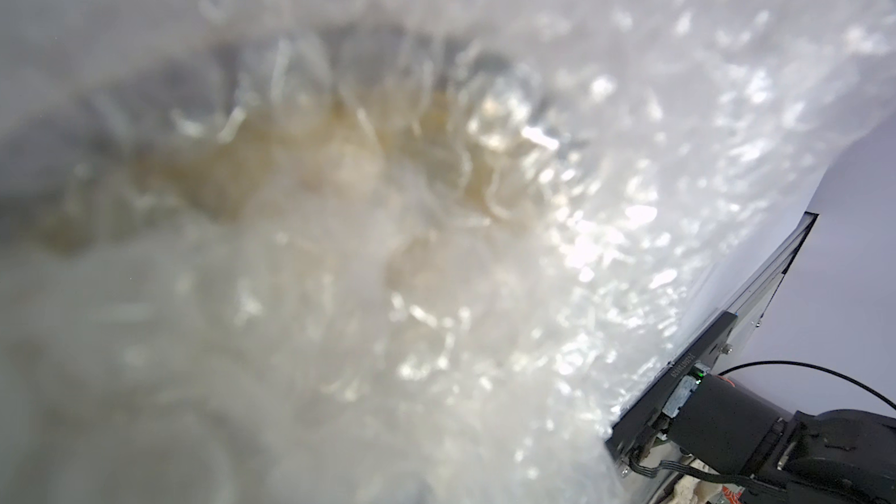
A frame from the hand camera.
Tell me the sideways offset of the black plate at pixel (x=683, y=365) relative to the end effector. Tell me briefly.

Best guess: 0.226 m right.

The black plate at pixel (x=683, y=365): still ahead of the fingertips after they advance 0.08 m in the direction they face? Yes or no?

Yes.

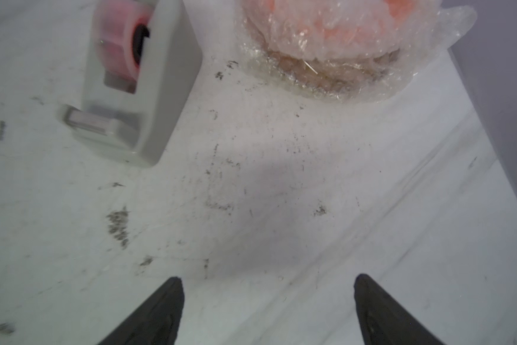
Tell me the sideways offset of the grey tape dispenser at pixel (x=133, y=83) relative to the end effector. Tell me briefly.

Best guess: 0.093 m left.

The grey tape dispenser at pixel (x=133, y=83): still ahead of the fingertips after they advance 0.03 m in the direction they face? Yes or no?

Yes.

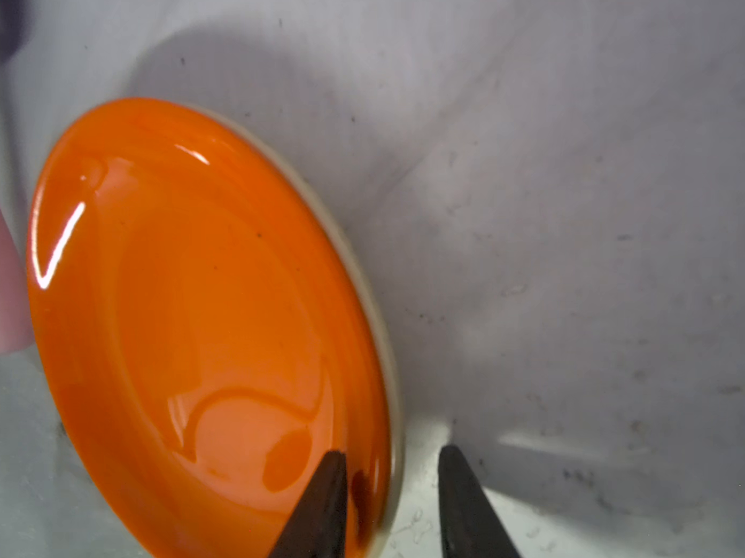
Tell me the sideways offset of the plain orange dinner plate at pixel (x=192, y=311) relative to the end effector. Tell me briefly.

Best guess: 0.067 m left.

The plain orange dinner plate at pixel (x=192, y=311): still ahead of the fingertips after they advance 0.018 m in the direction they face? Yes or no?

Yes.

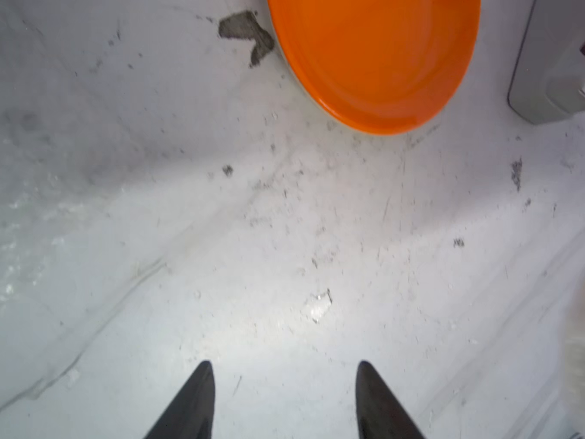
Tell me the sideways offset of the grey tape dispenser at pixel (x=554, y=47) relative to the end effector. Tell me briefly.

Best guess: 0.204 m right.

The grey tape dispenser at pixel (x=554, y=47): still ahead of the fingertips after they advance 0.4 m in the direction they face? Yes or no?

No.

